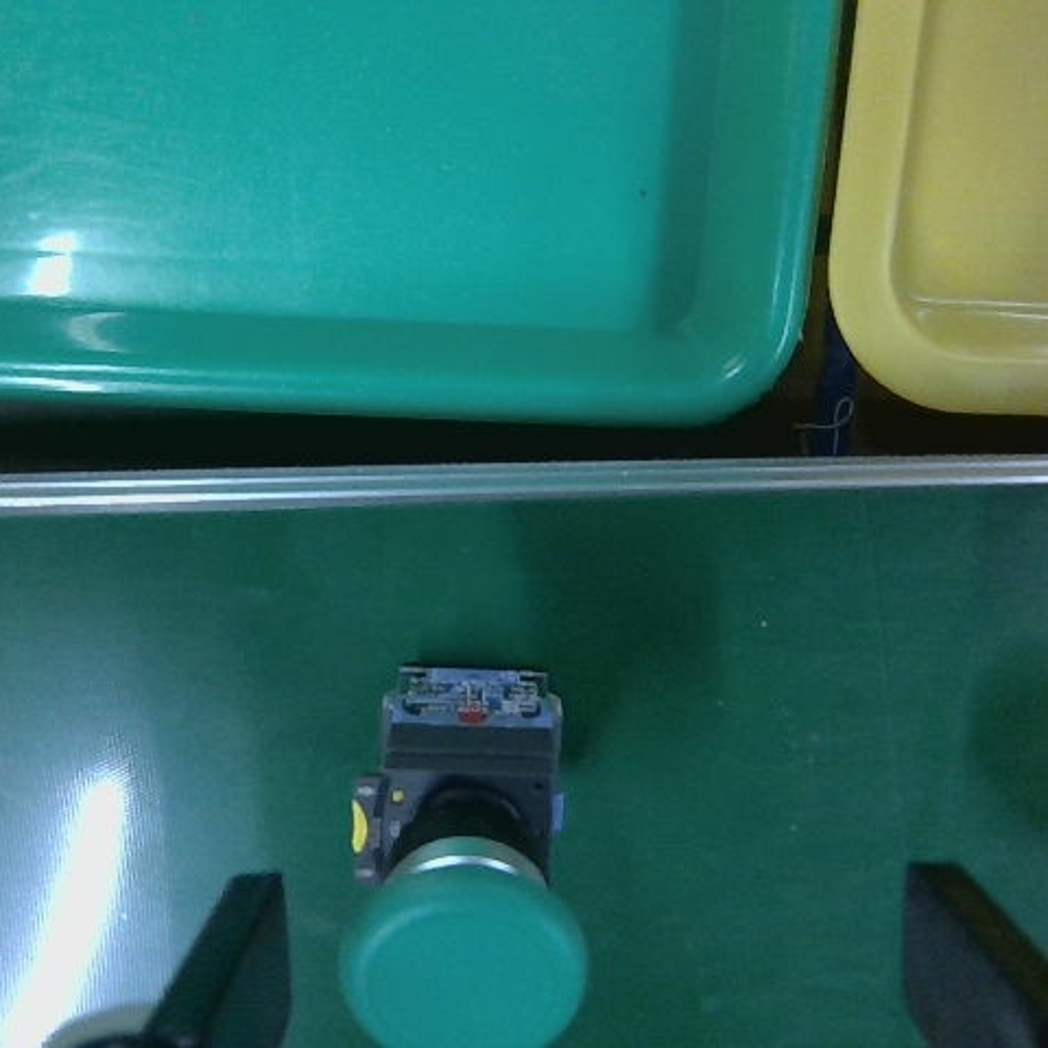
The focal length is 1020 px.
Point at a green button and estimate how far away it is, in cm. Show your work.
Location: (461, 955)
Edge pixels: (341, 957), (586, 957)
Apparent size = 586 - 341 = 245 px
Real size ≈ 4.1 cm
Distance from the camera = focal length · real size / apparent size = 1020 · 4.1 / 245 = 17.1 cm
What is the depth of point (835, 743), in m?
0.224
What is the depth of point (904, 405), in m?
0.271
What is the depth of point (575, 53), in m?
0.245
